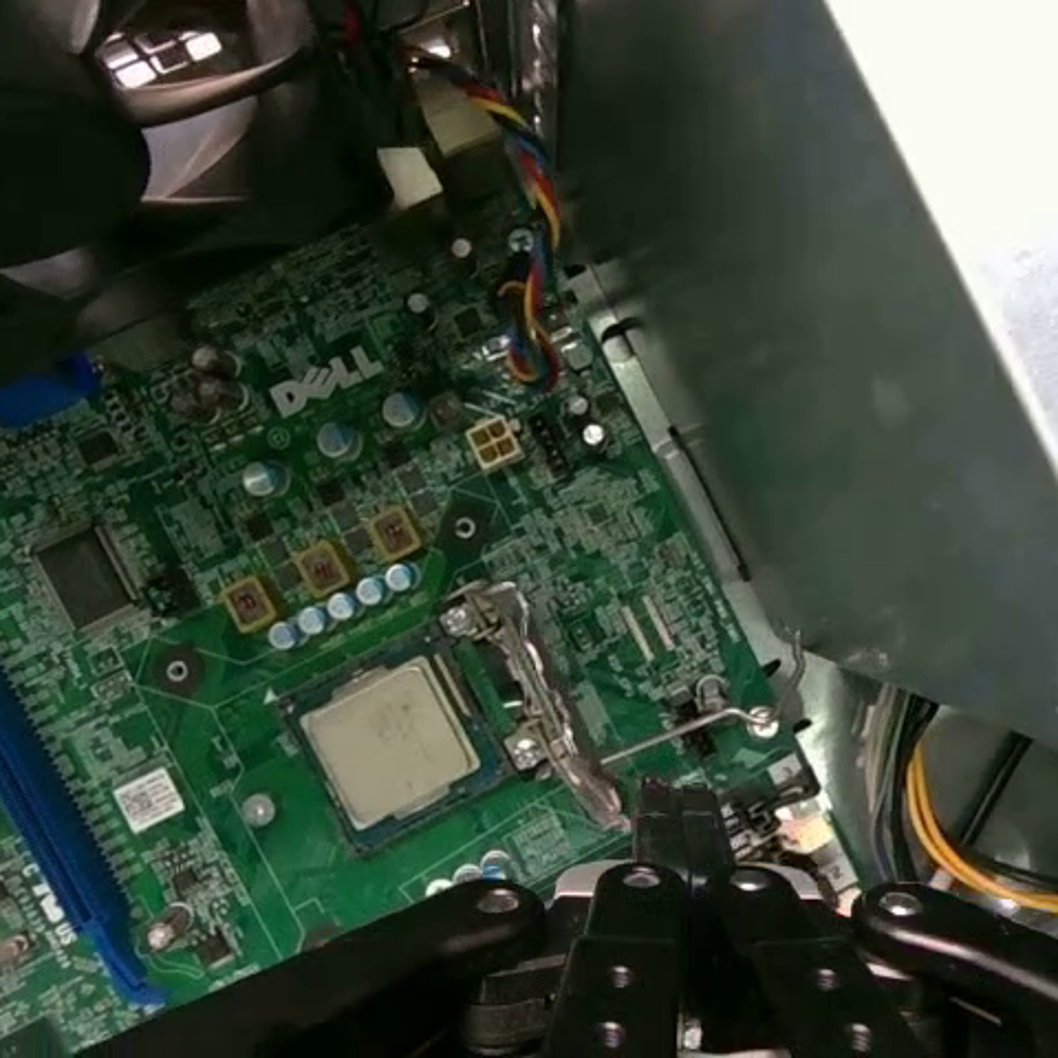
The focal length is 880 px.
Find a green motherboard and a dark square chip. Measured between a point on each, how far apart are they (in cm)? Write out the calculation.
Green motherboard: at (236, 589), depth ~ 20.1 cm
Dark square chip: at (80, 567), depth ~ 20.1 cm
Gap in the image plane ~ 3.7 cm
Depth gap = 20.1 - 20.1 = 0.0 cm
Straight-line distance = sqrt(gap in the image plane**2 + depth gap**2) = sqrt(3.7**2 + 0.0**2) = 3.7 cm
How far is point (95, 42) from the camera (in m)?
0.106
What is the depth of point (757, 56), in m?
0.092
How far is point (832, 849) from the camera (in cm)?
21.7
